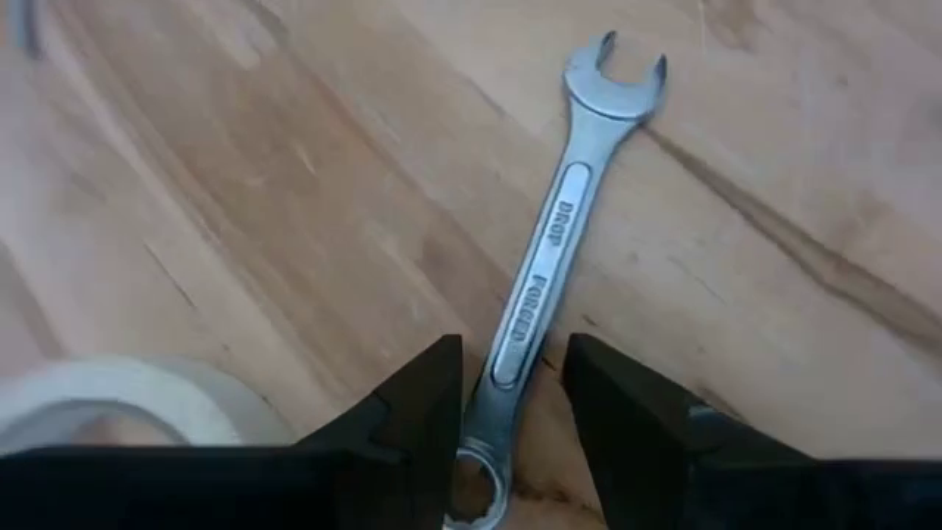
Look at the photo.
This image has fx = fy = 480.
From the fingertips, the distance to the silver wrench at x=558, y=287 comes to 2 centimetres.
